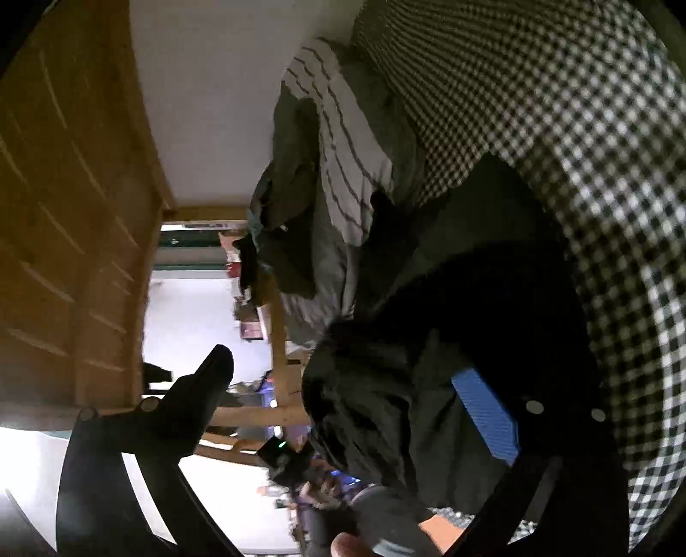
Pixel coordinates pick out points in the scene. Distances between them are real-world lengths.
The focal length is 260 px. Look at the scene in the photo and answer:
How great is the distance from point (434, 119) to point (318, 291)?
48.6cm

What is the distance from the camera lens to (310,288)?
0.705m

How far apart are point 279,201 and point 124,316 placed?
0.891 m

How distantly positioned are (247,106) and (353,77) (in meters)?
0.552

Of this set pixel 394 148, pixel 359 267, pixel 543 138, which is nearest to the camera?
pixel 543 138

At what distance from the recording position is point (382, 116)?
1.329 ft

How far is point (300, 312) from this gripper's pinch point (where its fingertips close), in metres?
0.795

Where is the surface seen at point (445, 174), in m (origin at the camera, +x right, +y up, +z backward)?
(0.136, 0.136, -0.309)

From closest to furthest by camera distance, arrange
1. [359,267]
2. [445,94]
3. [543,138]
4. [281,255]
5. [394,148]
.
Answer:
[543,138] → [445,94] → [394,148] → [359,267] → [281,255]

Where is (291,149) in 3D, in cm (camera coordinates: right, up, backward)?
(-12.4, 32.0, -59.4)

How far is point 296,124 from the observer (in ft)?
2.011

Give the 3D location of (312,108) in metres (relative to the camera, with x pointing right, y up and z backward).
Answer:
(-0.078, 0.461, -0.608)

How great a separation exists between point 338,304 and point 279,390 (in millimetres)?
701

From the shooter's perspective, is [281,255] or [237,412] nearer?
[281,255]

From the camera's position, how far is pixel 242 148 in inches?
40.24

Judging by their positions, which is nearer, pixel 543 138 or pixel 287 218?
pixel 543 138

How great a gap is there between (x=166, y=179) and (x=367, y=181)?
1228mm

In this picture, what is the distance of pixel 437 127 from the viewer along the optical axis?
305 millimetres

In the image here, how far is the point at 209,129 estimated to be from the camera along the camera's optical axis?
2.889ft

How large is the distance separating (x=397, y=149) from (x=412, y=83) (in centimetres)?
13.4

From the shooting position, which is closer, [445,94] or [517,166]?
[517,166]

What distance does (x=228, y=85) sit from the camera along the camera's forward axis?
0.711 meters

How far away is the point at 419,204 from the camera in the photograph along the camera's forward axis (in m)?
0.377

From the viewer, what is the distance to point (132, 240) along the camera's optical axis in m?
0.922

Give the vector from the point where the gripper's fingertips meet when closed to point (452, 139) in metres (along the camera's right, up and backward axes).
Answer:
(0.139, 0.213, -0.151)

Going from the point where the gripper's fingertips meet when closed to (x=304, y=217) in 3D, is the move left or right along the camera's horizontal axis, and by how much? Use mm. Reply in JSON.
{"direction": "left", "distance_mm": 95}

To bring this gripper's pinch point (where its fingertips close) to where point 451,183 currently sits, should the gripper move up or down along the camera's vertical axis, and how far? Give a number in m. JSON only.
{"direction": "up", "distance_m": 0.156}
